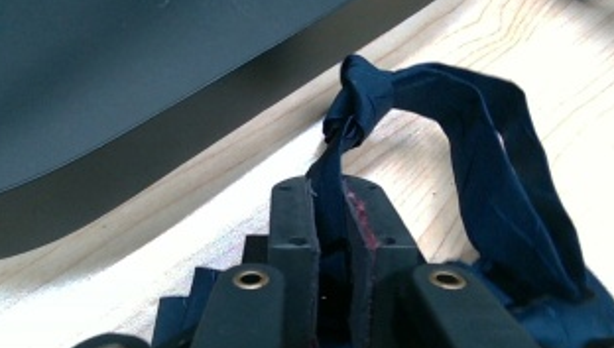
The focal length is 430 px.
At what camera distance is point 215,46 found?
14.9 cm

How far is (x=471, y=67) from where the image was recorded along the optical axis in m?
0.164

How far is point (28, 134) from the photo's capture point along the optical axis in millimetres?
122

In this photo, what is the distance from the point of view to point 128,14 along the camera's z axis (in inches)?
5.90

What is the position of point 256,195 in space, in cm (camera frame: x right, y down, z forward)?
(-1.5, 0.6, 12.6)

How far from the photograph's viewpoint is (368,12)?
143 mm

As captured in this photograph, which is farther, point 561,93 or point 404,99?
point 561,93

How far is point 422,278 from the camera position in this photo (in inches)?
2.76

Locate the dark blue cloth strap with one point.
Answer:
(494, 170)

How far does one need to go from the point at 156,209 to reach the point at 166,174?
0.43 inches

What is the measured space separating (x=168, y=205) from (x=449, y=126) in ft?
0.266

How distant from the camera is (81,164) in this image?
93 mm

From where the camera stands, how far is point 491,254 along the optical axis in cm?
10.5

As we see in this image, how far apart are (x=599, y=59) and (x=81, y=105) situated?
192mm

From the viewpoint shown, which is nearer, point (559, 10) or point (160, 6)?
point (160, 6)

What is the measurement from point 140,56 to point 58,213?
2.53 inches

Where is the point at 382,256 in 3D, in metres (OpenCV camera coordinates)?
(0.013, 0.015, 0.075)

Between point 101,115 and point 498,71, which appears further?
point 498,71
